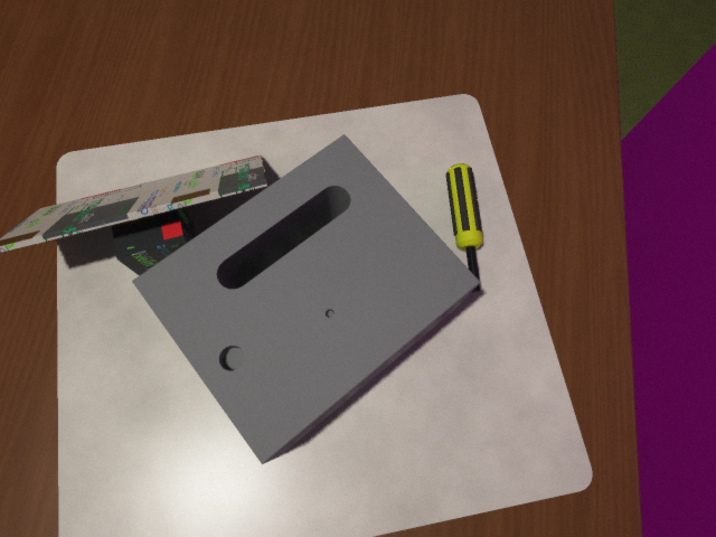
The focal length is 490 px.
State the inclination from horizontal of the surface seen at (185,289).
about 0 degrees
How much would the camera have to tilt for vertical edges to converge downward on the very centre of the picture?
about 18 degrees
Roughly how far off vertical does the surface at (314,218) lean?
about 0 degrees
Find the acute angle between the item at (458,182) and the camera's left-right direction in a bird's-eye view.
about 86 degrees
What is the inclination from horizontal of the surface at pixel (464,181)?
about 5 degrees
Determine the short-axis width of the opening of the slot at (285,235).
about 2 cm
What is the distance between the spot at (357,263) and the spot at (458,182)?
about 12 cm
